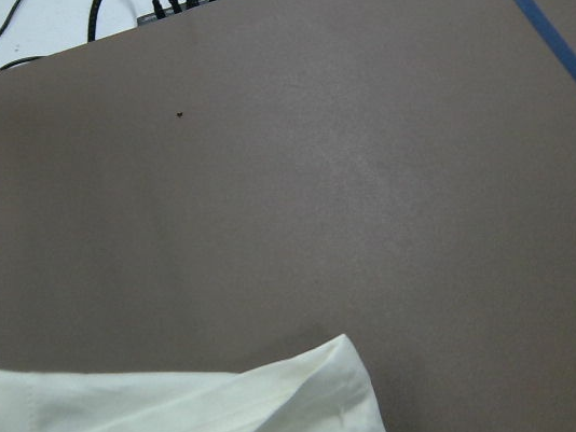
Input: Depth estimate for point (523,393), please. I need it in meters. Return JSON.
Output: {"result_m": 0.209}
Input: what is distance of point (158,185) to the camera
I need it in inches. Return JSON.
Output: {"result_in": 10.5}
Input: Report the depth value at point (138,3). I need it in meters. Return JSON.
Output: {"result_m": 0.462}
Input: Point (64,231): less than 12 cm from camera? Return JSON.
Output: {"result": false}
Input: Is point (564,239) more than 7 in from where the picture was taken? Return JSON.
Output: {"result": true}
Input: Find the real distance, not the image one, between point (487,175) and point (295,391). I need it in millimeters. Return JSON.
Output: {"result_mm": 144}
